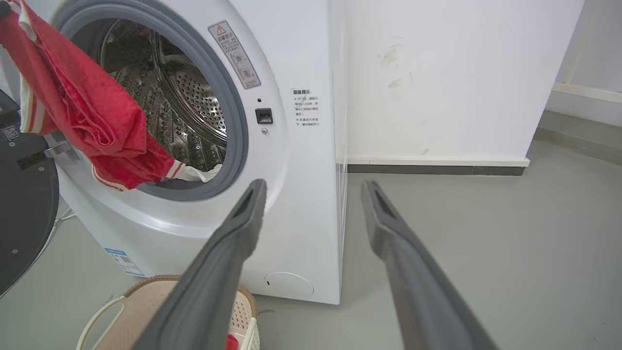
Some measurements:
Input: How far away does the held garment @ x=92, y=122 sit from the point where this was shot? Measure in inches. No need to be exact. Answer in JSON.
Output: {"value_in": 9}
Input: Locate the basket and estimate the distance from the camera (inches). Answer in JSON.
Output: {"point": [145, 301], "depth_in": 20}
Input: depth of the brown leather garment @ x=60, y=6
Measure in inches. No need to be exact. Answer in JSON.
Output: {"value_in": null}
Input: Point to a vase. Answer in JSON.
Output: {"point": null}
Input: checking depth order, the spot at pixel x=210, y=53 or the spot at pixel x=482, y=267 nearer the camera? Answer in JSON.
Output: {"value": "spot at pixel x=210, y=53"}
